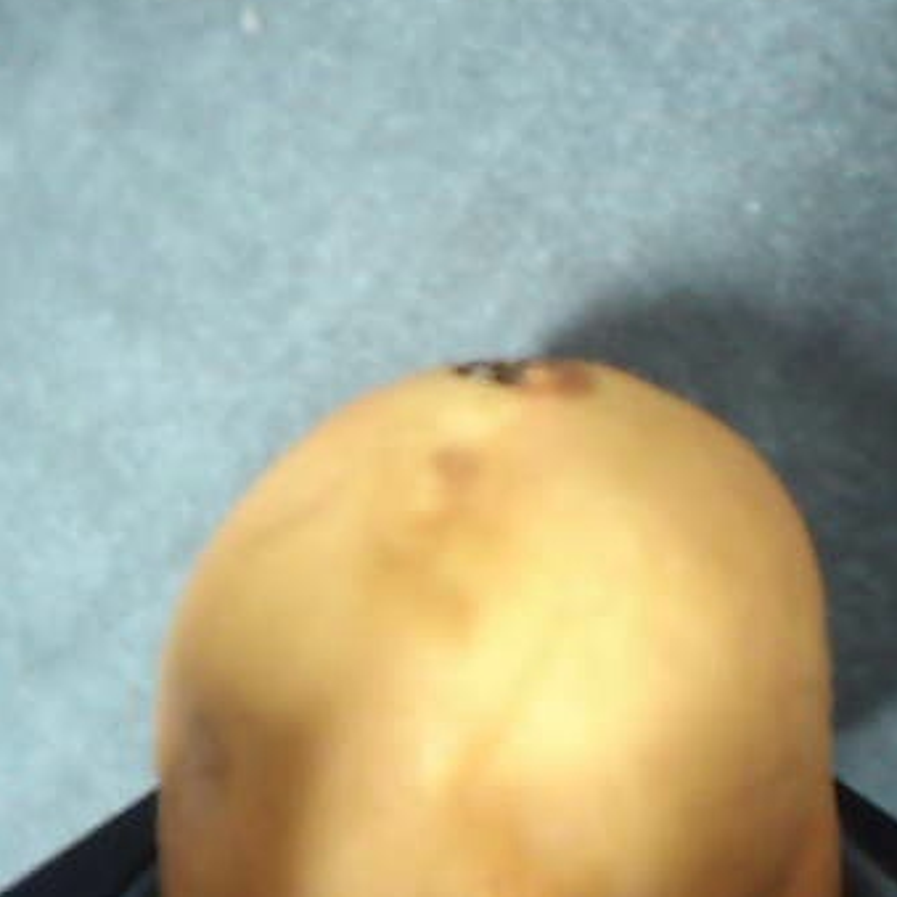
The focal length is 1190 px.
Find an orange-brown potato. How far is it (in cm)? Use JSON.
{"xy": [496, 797], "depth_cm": 7.6}
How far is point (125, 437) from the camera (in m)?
0.14
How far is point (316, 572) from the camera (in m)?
0.08
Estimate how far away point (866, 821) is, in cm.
11.2
